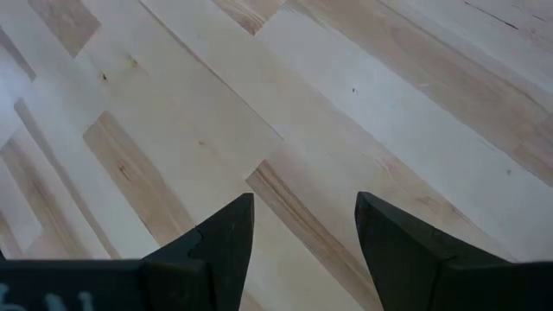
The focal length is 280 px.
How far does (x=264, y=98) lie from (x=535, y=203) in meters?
0.19

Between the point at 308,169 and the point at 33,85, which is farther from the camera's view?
the point at 33,85

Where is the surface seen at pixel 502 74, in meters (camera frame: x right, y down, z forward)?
(0.145, -0.053, 0.182)

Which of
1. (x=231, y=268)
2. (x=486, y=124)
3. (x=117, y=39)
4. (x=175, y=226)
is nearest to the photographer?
(x=231, y=268)

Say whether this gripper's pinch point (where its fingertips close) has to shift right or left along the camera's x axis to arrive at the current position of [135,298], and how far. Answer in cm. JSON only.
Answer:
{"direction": "left", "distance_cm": 3.0}

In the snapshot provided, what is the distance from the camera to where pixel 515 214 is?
0.561ft

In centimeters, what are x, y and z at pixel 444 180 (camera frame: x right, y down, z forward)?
(10.8, 1.6, 18.4)

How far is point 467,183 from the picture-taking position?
0.591 feet

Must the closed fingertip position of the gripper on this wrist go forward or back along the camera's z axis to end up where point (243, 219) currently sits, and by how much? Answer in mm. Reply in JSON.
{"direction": "back", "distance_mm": 23}

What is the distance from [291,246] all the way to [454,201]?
11.2 centimetres

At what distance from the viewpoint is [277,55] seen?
0.23m

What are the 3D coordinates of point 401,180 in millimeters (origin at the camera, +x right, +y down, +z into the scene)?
(83, 17, 192)

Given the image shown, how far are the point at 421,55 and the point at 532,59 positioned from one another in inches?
2.54

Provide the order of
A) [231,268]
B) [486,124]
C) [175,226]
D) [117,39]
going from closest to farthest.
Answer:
[231,268], [486,124], [175,226], [117,39]

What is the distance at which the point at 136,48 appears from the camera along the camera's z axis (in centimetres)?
27.0

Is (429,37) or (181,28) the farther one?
(181,28)

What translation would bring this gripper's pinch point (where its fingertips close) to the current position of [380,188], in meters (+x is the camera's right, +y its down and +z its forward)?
(0.060, 0.004, 0.085)

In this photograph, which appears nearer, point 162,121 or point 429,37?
point 429,37

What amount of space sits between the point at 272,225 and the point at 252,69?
0.12m

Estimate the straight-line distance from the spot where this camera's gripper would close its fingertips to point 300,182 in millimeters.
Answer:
102

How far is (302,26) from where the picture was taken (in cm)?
22.5

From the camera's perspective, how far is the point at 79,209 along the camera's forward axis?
26.7 centimetres

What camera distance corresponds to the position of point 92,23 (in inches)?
11.46

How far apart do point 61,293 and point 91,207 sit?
0.27 m

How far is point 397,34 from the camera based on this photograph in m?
0.20

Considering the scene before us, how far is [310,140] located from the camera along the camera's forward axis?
0.21 meters

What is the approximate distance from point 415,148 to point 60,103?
33.5 centimetres
